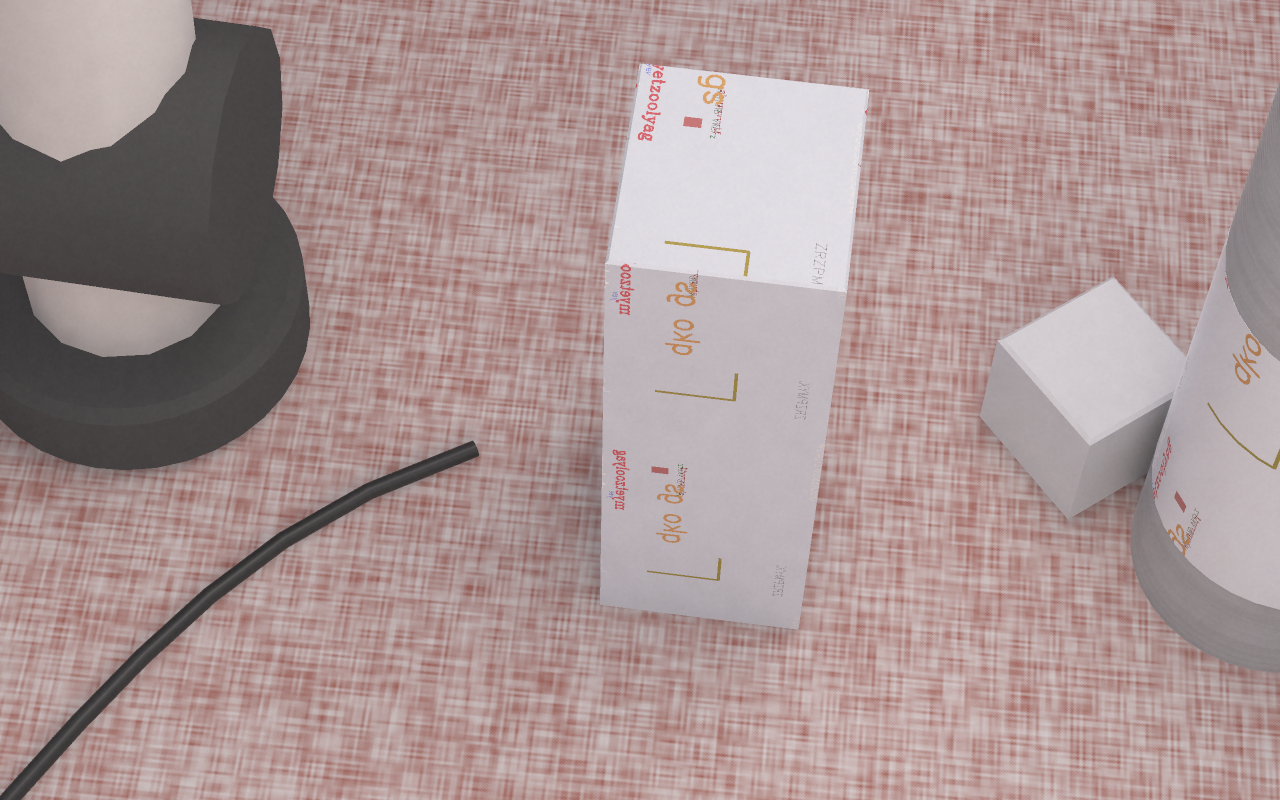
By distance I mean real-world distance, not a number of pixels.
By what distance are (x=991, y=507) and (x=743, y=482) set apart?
0.131 m

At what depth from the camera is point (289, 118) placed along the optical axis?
0.977 m

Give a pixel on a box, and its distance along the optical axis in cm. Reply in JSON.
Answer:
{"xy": [723, 339], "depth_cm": 73.4}

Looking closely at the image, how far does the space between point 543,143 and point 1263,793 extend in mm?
343

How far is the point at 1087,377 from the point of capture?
0.863m

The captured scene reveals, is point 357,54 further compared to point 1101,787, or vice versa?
point 357,54

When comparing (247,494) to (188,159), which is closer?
(188,159)

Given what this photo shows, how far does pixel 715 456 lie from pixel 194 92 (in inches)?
7.40

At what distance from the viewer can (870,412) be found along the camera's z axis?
35.87 inches

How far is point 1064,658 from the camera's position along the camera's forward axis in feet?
2.824

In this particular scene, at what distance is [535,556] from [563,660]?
3.9 cm

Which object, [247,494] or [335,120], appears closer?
[247,494]

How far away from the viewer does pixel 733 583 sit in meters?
0.844

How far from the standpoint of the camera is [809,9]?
3.316 ft

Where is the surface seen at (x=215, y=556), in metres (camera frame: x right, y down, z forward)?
(-0.138, 0.051, 0.875)

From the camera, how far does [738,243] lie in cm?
71.6

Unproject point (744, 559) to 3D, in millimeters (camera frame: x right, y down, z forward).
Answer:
(32, 49, 831)

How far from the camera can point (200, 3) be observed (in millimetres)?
1006
